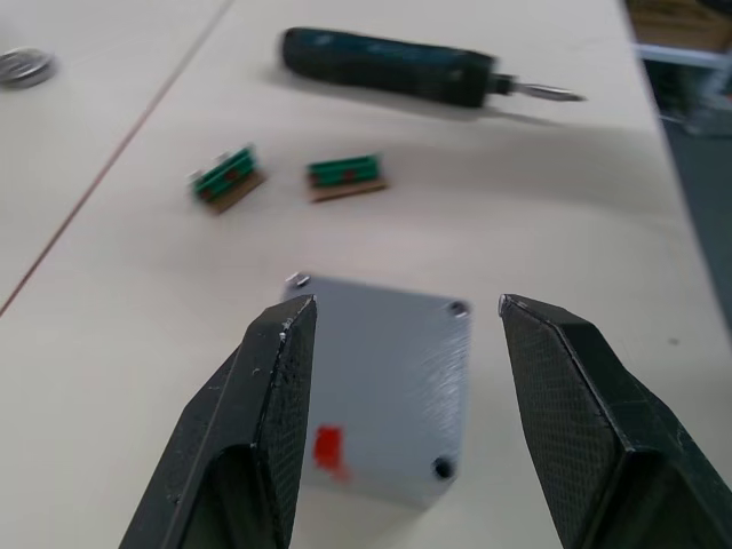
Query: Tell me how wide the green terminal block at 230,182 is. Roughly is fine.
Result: 1 inch
